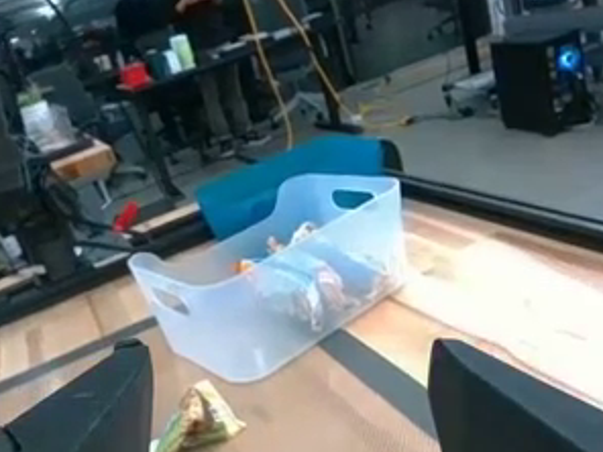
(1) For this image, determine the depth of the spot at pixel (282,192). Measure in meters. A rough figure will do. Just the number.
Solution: 0.61
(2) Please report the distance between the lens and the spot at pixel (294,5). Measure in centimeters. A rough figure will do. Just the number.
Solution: 476
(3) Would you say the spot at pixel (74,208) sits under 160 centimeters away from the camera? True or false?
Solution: True
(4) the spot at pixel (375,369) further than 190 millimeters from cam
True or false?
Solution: True
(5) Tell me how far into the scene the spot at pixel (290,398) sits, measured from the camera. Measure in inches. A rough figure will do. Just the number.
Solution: 17
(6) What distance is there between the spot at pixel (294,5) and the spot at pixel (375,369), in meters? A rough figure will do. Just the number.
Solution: 4.63
